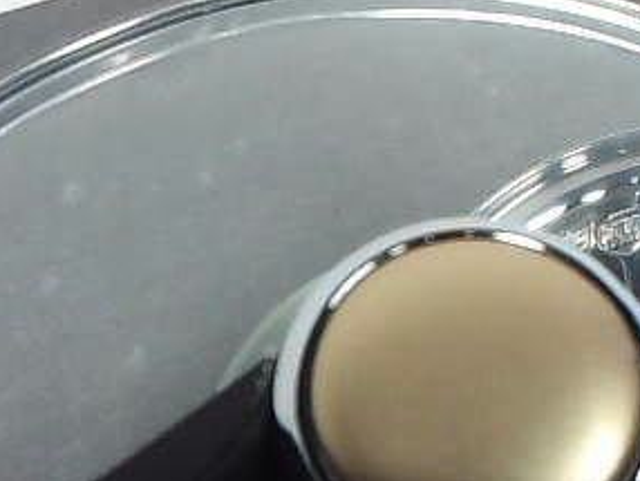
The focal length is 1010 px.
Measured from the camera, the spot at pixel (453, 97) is 183 millimetres away.
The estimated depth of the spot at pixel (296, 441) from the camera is 105 millimetres.
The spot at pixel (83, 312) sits 170 millimetres from the camera.
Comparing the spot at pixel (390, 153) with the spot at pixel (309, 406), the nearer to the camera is the spot at pixel (309, 406).
